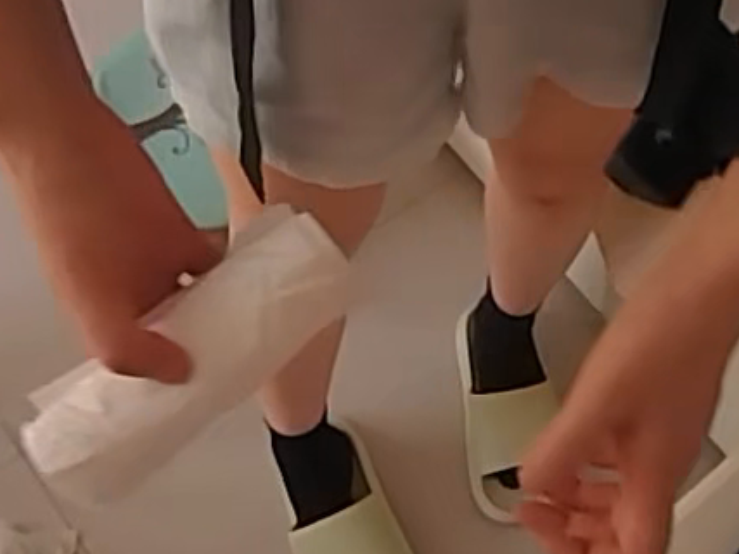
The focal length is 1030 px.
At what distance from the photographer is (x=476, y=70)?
529 mm

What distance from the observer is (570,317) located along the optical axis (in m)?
1.143

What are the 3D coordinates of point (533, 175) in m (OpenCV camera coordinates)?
(0.119, -0.073, 0.731)

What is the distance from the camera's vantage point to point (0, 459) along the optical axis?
3.734ft

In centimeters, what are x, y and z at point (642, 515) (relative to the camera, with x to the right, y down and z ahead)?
(9.9, 8.6, 36.1)

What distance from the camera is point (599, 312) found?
1.141m

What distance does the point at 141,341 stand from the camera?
14.92 inches

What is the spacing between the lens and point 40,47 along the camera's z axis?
39.6 centimetres

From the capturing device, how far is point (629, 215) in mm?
927

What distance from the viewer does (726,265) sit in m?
0.335

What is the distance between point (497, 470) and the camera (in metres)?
1.063

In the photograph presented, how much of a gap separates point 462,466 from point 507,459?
91mm

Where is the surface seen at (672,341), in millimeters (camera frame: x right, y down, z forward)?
(104, 22, 341)
